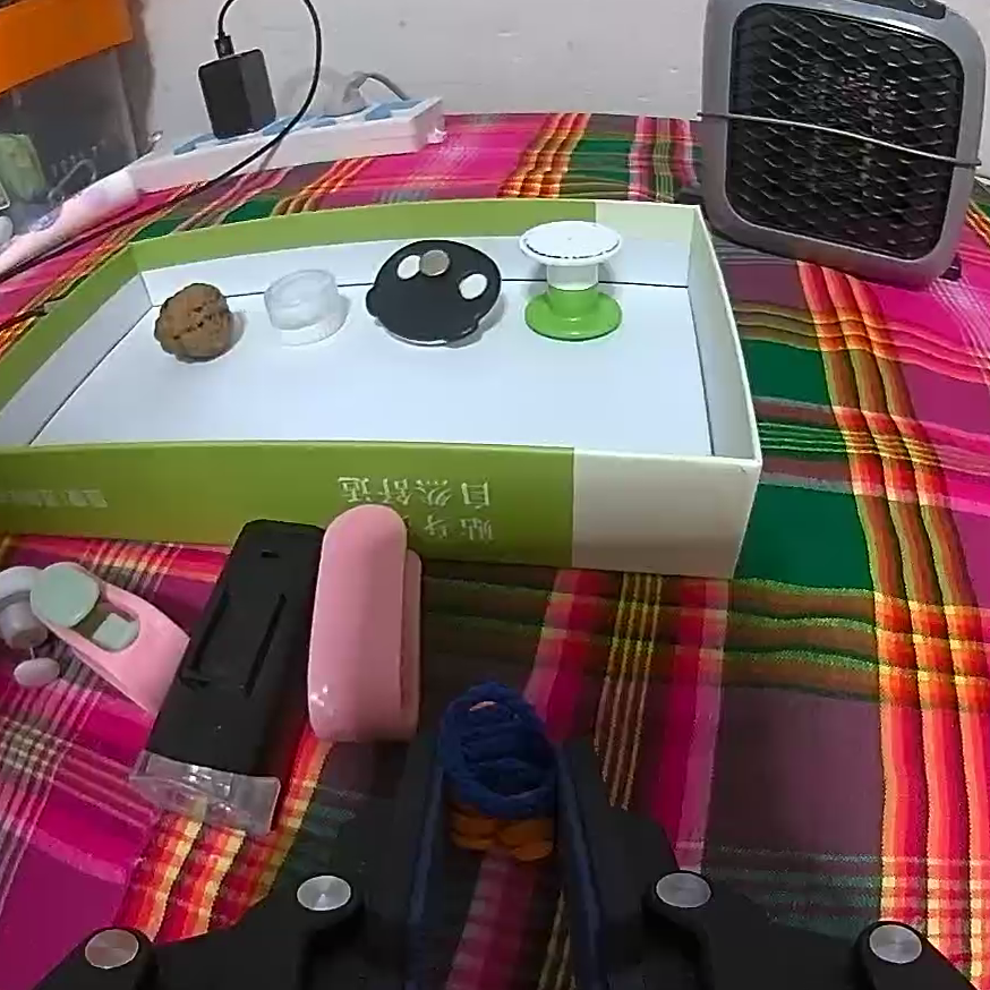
How wide is the pink case @ (368, 592), for grasping purposes in centimeters? Round it. Digits only.

2

How far do you reckon the grey heater @ (839, 133) is from the pink case @ (368, 592) in centimeters? Round it. Digits only.

24

